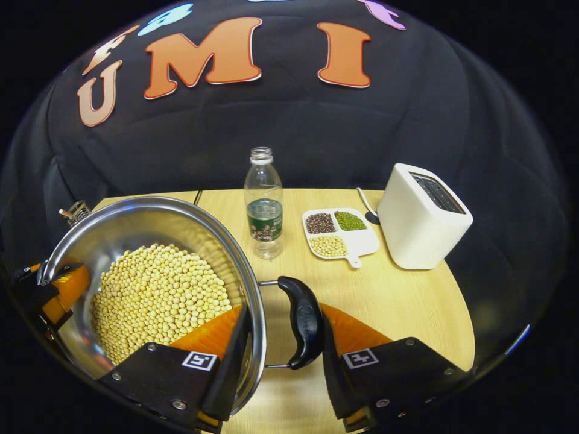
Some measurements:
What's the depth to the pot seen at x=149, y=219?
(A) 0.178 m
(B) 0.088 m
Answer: (A) 0.178 m
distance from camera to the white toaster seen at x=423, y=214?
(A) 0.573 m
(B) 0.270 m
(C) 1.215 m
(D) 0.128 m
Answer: (B) 0.270 m
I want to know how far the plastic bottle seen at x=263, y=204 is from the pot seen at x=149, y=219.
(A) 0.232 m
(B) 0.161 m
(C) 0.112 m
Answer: (B) 0.161 m
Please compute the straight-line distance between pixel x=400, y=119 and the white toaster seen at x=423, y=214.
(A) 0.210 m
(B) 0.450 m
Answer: (B) 0.450 m
